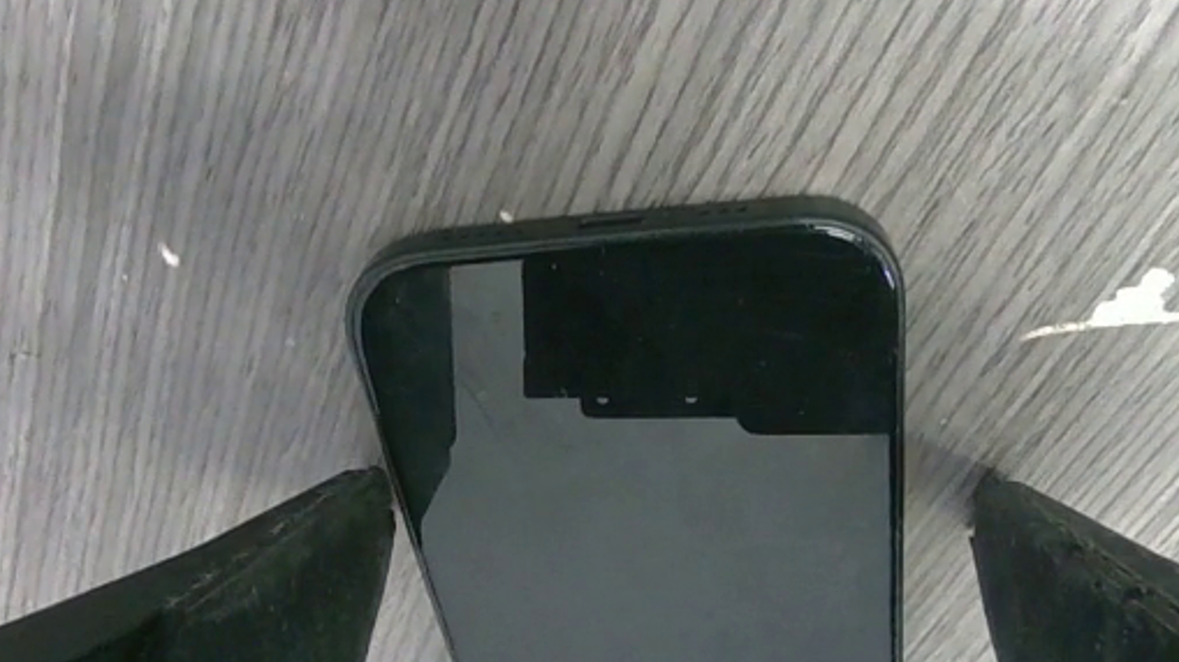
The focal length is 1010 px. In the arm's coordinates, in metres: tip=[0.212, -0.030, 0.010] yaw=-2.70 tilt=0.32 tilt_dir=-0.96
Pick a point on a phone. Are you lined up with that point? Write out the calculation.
Phone: pixel (633, 366)
Going straight down, the gripper lands at: (675, 494)
Offset right in the picture ~ -0.005 m
Offset up in the picture ~ 0.024 m
Picture right, in the arm's axes = (cos(yaw), sin(yaw)) = (cos(-2.70), sin(-2.70)) = (-0.904, -0.427)
Picture up, in the arm's axes = (-sin(yaw), cos(yaw)) = (0.427, -0.904)
Move = offset right * picture right + offset up * picture up = -0.005 * (-0.904, -0.427) + 0.024 * (0.427, -0.904) = (0.015, -0.020) m
New position = tip + move = (0.212, -0.030) + (0.015, -0.020) = (0.227, -0.050) m
Distance to move = sqrt(0.015**2 + (-0.020)**2) = 0.025 m
Lined up (within 0.02 m)? 0.025 >= 0.02, so no
